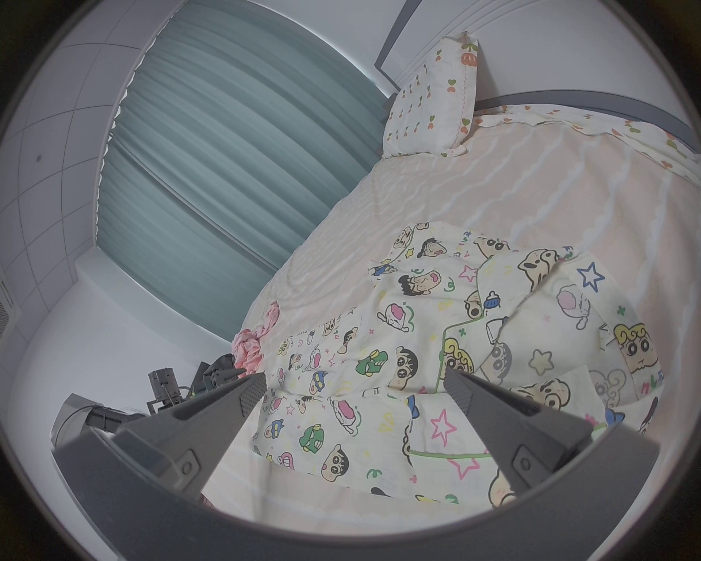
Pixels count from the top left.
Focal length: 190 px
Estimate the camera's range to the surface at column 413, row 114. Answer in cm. Approx. 54.3 cm
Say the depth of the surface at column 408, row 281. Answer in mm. Approx. 269 mm
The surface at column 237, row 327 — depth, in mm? Approx. 2243 mm
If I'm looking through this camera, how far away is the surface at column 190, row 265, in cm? Approx. 165.3 cm
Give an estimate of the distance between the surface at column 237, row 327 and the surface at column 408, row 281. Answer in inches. Approx. 102.3 in
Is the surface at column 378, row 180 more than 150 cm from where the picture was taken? No
